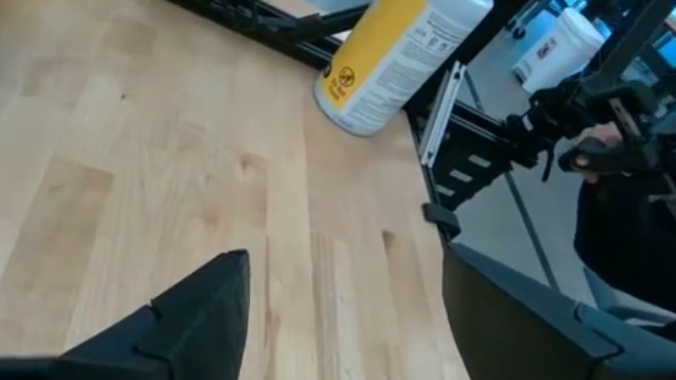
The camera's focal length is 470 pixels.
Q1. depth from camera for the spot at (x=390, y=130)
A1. Depth: 664 mm.

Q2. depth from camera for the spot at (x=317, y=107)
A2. Depth: 591 mm.

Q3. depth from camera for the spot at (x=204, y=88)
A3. Depth: 492 mm.

